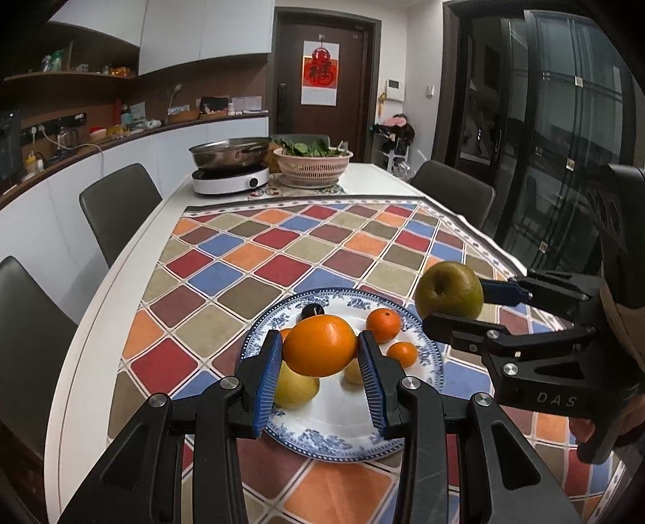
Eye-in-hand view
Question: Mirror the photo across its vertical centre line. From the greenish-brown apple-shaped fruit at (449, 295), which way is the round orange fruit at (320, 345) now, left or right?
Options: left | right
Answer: right

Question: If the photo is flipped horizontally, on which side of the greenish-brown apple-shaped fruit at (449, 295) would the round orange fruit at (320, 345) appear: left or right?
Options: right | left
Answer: right

